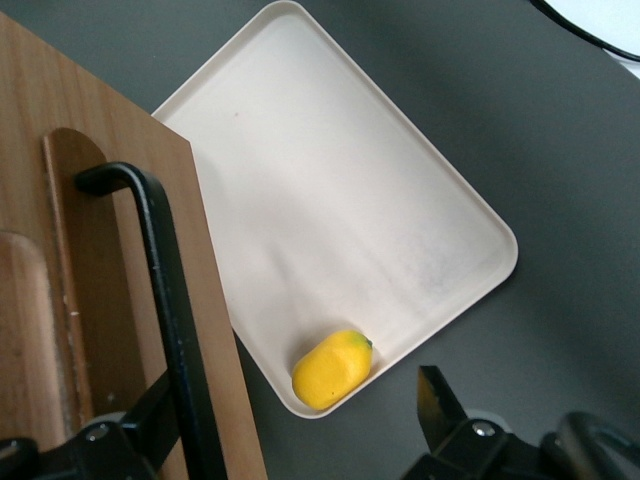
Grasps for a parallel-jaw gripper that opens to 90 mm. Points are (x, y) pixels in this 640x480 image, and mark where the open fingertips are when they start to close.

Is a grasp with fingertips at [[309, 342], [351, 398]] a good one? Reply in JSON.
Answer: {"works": true}

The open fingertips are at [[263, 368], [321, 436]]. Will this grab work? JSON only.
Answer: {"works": false, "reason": "misses"}

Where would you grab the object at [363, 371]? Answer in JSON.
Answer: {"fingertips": [[312, 334], [360, 395]]}

